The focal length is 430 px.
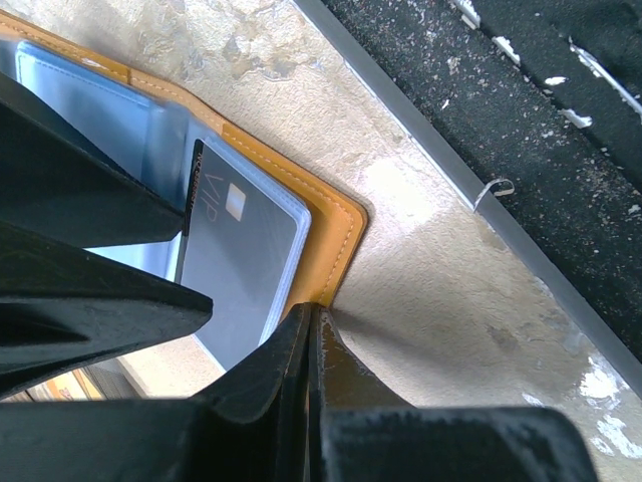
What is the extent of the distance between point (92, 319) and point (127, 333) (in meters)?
0.013

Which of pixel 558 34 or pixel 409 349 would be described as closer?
pixel 558 34

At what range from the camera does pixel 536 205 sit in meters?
0.117

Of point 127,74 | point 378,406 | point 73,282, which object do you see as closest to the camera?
point 378,406

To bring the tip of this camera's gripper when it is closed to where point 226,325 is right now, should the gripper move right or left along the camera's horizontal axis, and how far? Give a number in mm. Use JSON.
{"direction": "left", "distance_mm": 35}

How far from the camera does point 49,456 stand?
31 millimetres

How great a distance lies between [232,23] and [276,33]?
0.059ft

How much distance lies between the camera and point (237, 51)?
13.7 centimetres

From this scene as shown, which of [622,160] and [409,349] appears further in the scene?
[409,349]

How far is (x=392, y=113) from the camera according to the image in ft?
0.375

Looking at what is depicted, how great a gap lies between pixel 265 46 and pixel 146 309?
0.277 ft

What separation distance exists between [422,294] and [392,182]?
3.4 cm

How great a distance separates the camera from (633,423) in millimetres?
104

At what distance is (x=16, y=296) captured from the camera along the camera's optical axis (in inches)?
3.58

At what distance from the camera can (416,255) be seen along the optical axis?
12.3cm

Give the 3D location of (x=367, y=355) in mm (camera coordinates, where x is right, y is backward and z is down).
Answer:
(16, -147, 39)

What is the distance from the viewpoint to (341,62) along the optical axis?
0.385 feet

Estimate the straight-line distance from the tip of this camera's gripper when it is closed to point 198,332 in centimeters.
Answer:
6.6

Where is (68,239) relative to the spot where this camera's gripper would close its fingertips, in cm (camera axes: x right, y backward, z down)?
(-8.6, -0.6, -2.6)

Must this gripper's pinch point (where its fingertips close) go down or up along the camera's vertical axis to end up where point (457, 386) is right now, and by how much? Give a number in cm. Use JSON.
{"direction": "down", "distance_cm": 1.9}

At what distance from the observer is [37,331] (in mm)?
112

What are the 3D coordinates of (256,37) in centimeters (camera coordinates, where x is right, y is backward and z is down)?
(-1.9, -13.1, -6.1)

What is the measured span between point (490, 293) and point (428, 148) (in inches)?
1.67

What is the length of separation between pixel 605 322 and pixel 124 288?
0.132 meters

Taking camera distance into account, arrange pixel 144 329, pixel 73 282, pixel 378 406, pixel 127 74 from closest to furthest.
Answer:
pixel 378 406 < pixel 73 282 < pixel 144 329 < pixel 127 74

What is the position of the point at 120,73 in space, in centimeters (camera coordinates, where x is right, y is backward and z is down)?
(-7.4, -16.1, -6.2)

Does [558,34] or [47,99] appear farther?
[47,99]
